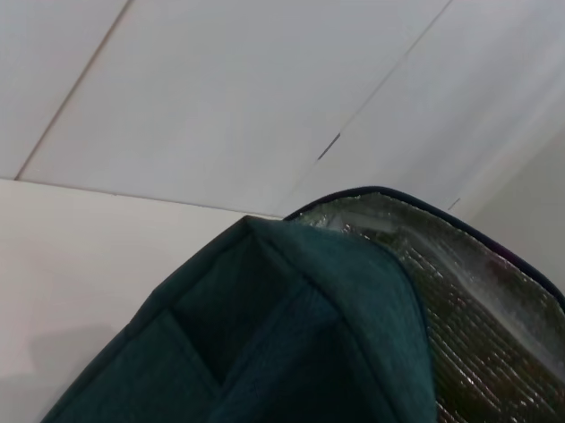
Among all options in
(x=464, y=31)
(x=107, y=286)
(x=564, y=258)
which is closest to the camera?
(x=107, y=286)

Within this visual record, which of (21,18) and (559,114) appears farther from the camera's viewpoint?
(559,114)

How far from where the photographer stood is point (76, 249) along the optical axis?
0.41 meters

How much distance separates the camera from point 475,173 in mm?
1284

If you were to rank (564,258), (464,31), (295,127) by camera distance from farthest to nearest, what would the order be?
(564,258) → (464,31) → (295,127)

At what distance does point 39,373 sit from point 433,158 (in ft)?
2.77

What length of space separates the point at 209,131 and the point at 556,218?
4.574 feet

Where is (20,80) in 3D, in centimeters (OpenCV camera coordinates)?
(-17.2, -8.6, 36.0)

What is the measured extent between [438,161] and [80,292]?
806 millimetres

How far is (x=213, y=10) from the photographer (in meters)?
0.42

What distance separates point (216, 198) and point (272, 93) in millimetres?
149

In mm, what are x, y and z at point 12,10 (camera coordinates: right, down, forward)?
(-159, -119, 323)

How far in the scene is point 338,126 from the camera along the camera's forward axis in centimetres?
68.1

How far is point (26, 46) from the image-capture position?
13.60 inches

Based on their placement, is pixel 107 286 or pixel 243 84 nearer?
pixel 107 286

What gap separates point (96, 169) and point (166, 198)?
111mm

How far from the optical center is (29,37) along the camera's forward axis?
34.2cm

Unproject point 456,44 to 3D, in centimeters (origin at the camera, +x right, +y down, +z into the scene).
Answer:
(22.6, -21.9, 72.1)

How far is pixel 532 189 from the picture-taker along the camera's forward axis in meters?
1.63

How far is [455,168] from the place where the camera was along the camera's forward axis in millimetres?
1145

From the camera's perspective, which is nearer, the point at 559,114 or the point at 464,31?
the point at 464,31

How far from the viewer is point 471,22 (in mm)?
704

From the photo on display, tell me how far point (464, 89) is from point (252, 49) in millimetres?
490
